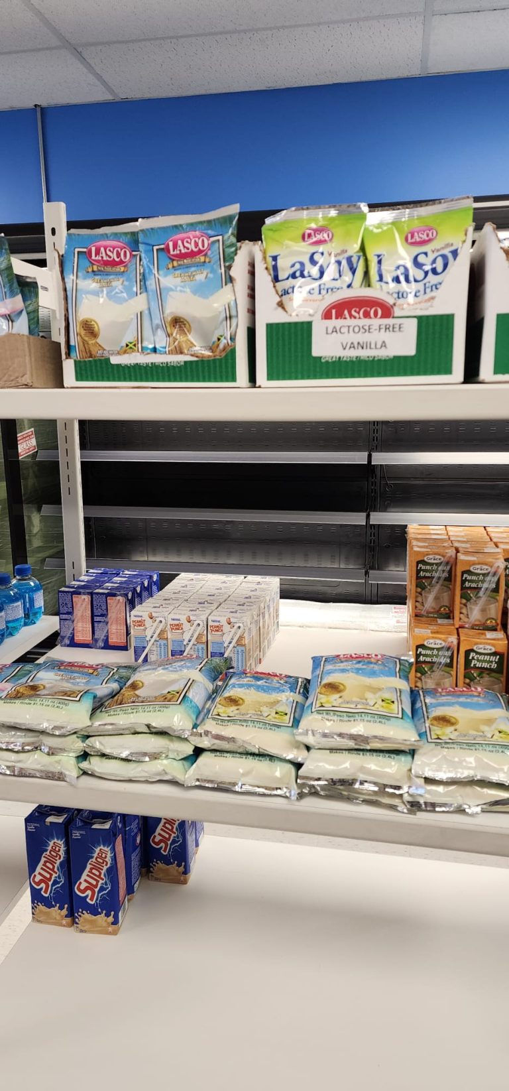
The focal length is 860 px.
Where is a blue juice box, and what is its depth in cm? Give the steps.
Position in the image: (98, 872)
Edge pixels: (96, 811), (101, 933)
Apparent span = √((101 − 96)² + (933 − 811)²) = 122 px
Real span ≈ 14.3 cm
Distance from the camera = focal length × real span ÷ apparent span = 860 × 14.3 ÷ 122 = 100.8 cm
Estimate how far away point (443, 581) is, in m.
1.152
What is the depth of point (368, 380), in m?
0.748
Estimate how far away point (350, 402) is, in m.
0.739
